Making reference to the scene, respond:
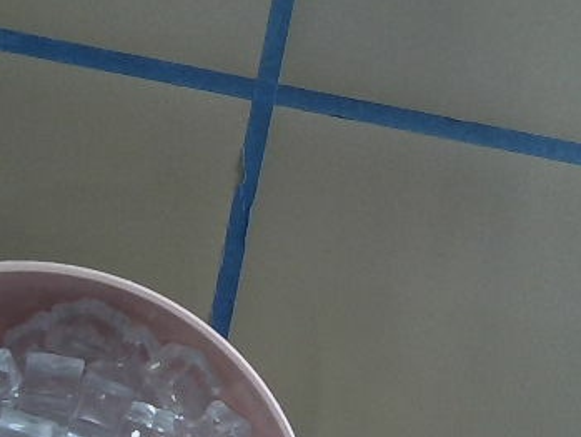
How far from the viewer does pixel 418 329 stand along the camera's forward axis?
363 mm

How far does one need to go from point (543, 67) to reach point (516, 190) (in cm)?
6.0

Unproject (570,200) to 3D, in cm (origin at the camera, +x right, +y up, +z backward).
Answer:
(13.3, 0.8, -37.4)

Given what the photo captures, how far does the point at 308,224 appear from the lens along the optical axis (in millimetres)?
364

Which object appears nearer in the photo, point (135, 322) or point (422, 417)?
point (135, 322)

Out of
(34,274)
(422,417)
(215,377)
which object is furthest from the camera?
(422,417)

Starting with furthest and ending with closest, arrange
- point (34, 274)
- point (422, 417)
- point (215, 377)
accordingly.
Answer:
point (422, 417) → point (215, 377) → point (34, 274)

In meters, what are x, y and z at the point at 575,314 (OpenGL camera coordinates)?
(0.136, -0.046, -0.369)

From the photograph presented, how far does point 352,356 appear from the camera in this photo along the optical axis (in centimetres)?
36.0

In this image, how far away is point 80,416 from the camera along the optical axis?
0.976ft

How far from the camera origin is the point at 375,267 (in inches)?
14.34

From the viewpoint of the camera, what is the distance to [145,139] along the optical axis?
36.3cm

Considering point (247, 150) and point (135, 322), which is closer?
point (135, 322)

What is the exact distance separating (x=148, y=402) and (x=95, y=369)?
2.5 centimetres

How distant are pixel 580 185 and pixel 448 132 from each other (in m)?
0.068

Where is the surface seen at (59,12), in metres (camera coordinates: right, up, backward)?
(-0.108, 0.095, -0.366)

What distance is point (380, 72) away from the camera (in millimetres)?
373

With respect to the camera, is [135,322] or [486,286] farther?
[486,286]

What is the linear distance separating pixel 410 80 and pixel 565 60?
7.5cm

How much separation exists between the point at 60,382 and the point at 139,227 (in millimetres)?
87

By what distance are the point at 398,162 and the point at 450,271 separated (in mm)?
57

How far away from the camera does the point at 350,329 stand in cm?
36.1

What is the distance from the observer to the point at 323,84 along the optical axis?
1.217 ft
